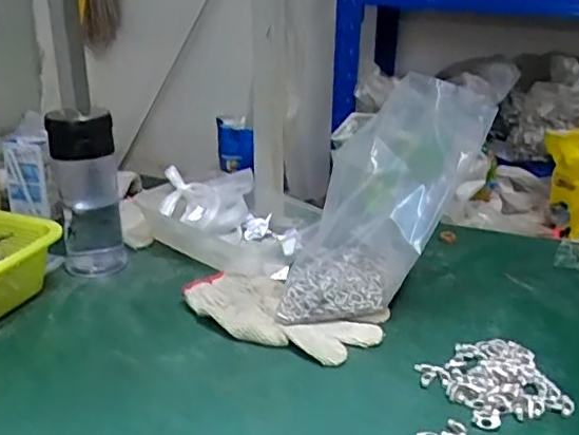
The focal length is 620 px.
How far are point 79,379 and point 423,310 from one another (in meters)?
0.34

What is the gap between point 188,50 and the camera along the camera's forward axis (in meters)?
2.37

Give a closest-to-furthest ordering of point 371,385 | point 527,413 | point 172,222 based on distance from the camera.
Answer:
point 527,413
point 371,385
point 172,222

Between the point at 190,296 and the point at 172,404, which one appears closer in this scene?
the point at 172,404

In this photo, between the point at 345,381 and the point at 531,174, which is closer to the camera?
the point at 345,381

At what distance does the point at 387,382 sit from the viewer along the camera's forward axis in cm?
54.2

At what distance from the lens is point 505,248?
786 mm

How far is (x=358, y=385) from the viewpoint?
0.54 meters

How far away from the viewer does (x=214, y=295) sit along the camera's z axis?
2.171 ft

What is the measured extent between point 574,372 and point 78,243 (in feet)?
1.78

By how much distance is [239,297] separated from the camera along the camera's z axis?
66.6 cm

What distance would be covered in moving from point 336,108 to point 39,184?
1296mm

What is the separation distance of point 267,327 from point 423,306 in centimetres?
17.9

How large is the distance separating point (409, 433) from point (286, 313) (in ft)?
0.60

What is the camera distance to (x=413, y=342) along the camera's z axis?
59.4 centimetres

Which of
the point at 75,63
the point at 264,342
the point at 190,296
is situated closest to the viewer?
the point at 264,342

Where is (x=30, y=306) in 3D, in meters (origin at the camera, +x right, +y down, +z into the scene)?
(-0.270, 0.093, 0.666)

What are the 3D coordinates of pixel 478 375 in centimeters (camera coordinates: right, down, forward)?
(16.2, 13.5, 52.9)

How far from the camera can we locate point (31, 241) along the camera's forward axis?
2.278 feet

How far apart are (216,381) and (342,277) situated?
17.2 cm

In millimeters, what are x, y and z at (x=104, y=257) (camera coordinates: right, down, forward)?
(-219, 47, 756)

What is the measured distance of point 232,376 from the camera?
0.56m

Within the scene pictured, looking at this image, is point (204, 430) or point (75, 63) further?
point (75, 63)
